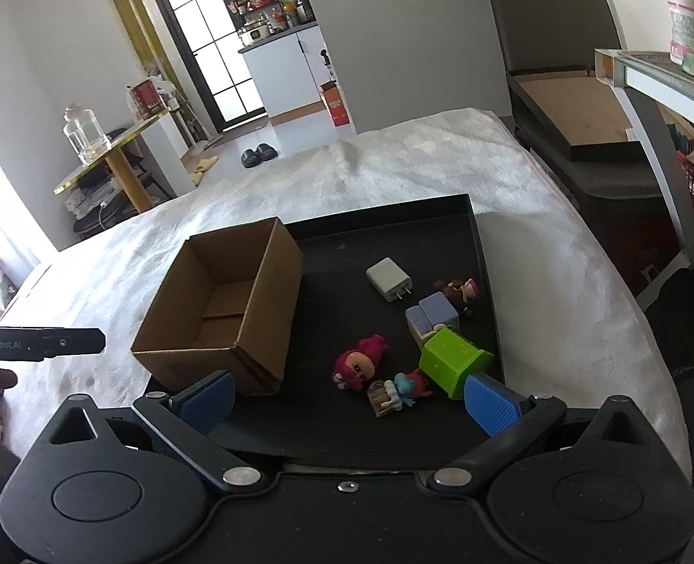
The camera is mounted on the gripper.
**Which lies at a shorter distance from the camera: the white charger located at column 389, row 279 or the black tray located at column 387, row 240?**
the white charger

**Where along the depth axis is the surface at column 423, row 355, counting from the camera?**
~30.7 centimeters

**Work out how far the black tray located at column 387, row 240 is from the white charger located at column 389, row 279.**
~9.5 centimeters

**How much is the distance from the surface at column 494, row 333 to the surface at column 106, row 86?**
~216.7 centimeters

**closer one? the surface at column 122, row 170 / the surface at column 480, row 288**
the surface at column 480, row 288

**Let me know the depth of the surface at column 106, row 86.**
~143.0 centimeters

